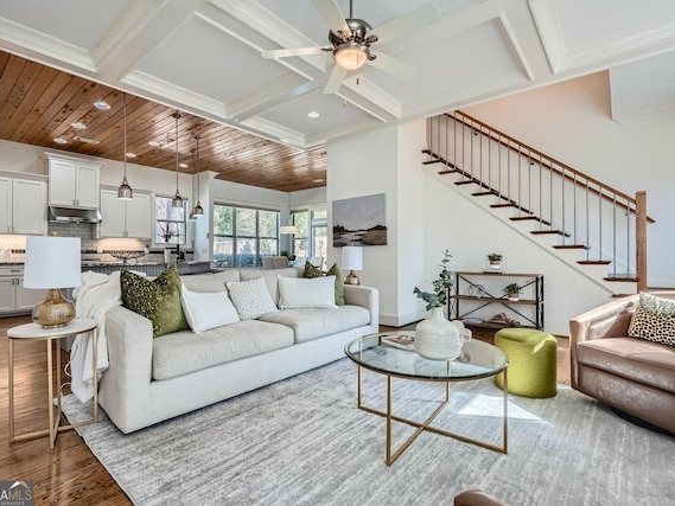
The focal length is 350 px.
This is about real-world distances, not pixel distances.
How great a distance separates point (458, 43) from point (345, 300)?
2829mm

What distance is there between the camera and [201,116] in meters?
4.61

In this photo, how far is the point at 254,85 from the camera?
4.04 meters

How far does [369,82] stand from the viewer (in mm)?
4036

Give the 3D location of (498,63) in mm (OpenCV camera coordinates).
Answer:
(1665, -1957, 3595)

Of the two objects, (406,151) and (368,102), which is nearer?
(368,102)

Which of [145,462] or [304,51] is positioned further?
[304,51]

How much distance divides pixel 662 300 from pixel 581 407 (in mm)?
994

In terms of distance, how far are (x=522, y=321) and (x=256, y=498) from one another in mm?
4354

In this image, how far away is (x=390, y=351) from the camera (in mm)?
2280

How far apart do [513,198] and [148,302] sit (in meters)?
5.31

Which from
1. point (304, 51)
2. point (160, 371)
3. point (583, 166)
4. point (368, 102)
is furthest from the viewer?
point (583, 166)

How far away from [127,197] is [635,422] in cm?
573

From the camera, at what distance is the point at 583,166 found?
512 centimetres

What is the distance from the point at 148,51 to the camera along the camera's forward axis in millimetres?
3093

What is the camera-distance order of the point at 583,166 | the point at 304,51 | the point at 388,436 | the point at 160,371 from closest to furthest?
1. the point at 388,436
2. the point at 160,371
3. the point at 304,51
4. the point at 583,166

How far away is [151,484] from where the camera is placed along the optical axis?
5.31 feet

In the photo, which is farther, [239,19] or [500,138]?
[500,138]

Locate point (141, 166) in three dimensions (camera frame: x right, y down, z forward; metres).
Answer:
(-4.16, -1.84, 7.40)

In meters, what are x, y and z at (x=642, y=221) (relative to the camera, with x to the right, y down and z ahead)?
(3.35, -0.35, 3.83)

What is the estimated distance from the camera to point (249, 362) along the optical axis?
102 inches

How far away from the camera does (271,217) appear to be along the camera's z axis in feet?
33.1

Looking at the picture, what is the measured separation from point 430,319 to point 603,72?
499 cm
